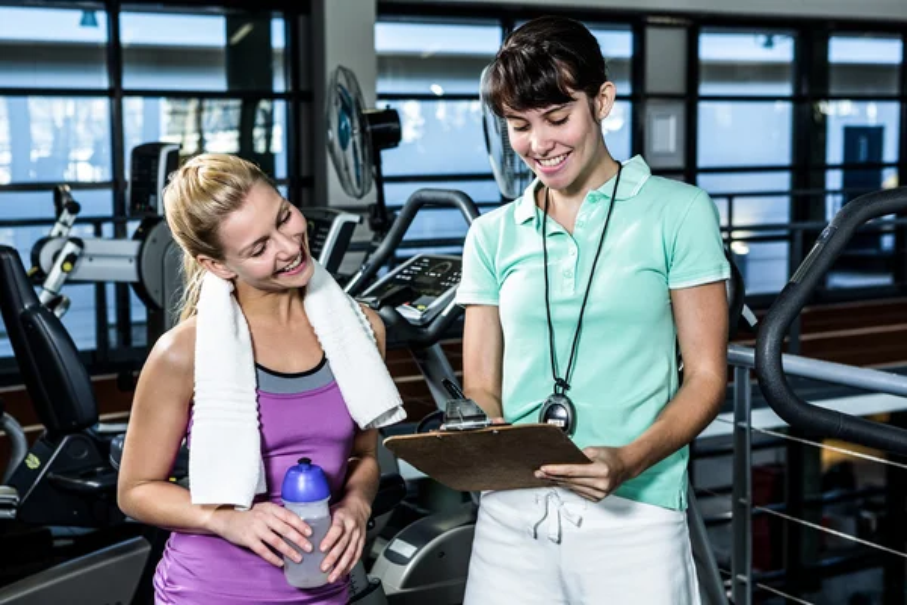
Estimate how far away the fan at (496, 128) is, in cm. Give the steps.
Endpoints: (480, 77), (524, 191)
True size ≈ 29.2 cm
Size in pixels = √((524 − 480)² + (191 − 77)²) = 122 px
Focal length ≈ 1230 px
Distance from the camera = focal length × true size / size in pixels = 1230 × 29.2 / 122 = 294.4 cm
